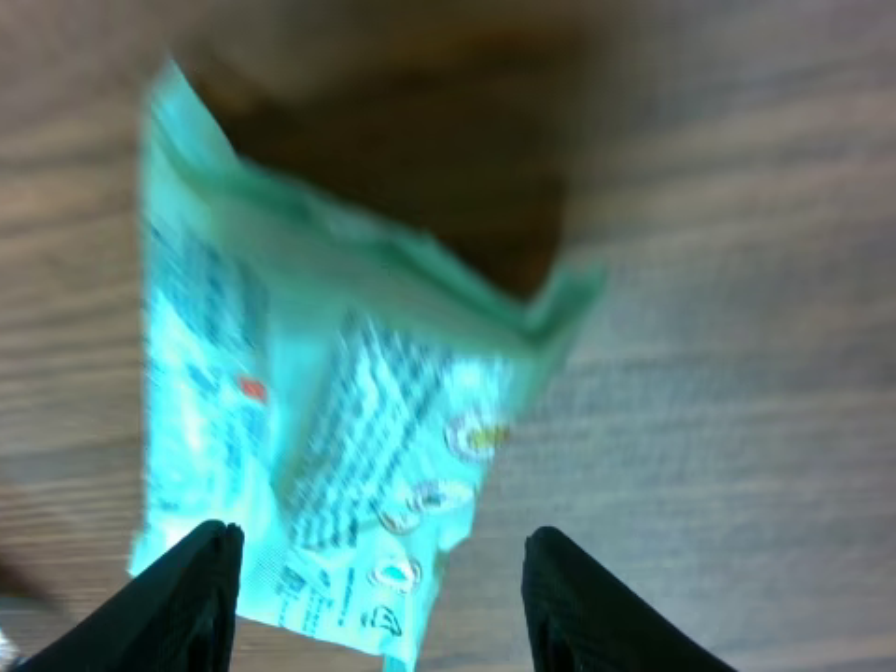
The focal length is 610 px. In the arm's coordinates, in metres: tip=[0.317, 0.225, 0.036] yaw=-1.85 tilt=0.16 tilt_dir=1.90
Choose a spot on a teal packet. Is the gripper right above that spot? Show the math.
Teal packet: at (280, 404)
Spot straight below the gripper: (411, 395)
Offset right in the image ≈ -0.022 m
Offset up in the image ≈ 0.011 m
Image right, in the arm's axes = (cos(yaw), sin(yaw)) = (cos(-1.85), sin(-1.85)) = (-0.276, -0.961)
Image up, in the arm's axes = (-sin(yaw), cos(yaw)) = (0.961, -0.276)
Move = offset right · image right + offset up · image up = -0.022 · (-0.276, -0.961) + 0.011 · (0.961, -0.276) = (0.017, 0.018) m
Target = tip + move = (0.317, 0.225) + (0.017, 0.018) = (0.334, 0.243) m
Distance to move = √(0.017² + 0.018²) = 0.025 m
Lined up (within 0.02 m)? 0.025 ≥ 0.02, so no
